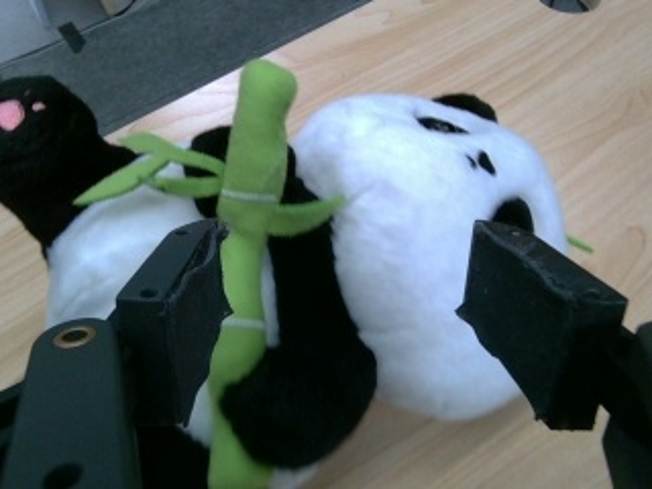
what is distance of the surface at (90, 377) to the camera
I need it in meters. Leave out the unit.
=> 0.059
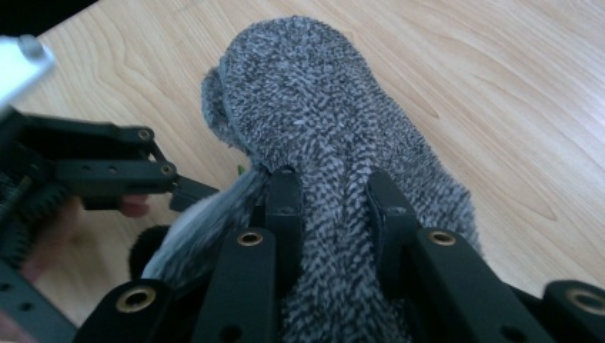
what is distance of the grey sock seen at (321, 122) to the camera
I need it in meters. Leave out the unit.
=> 0.103
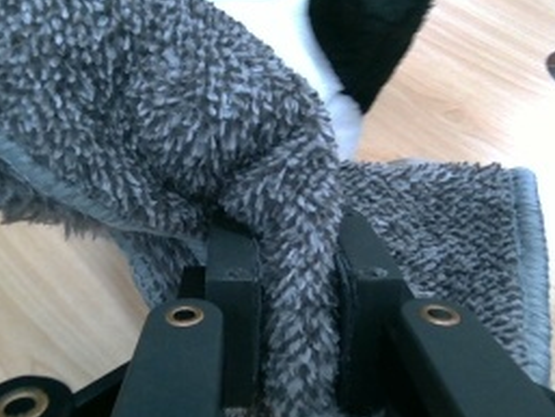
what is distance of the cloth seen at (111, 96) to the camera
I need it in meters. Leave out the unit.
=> 0.088
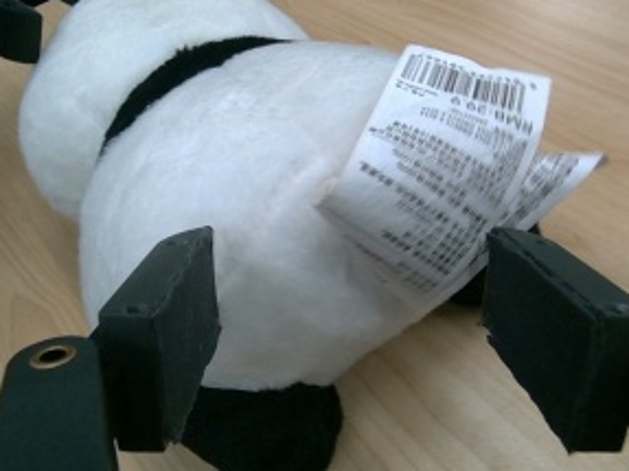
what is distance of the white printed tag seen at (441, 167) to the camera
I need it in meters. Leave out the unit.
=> 0.120
